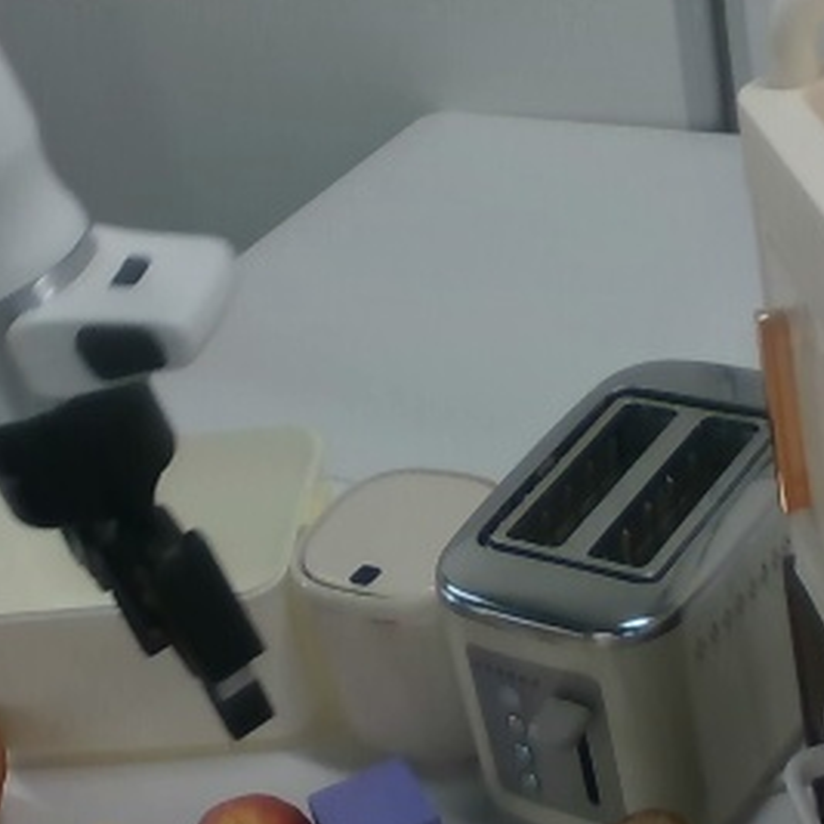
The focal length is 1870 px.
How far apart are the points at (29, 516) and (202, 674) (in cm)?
9.1
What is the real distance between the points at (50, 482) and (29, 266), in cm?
8.9
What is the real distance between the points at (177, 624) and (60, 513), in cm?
6.3
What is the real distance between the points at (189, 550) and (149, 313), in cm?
9.9
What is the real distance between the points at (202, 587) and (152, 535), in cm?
3.5
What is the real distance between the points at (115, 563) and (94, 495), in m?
0.042
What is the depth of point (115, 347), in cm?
67.5
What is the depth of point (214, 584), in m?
0.718
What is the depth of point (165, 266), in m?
0.689
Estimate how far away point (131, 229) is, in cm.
71.7
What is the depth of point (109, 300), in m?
0.673
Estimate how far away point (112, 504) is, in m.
0.723
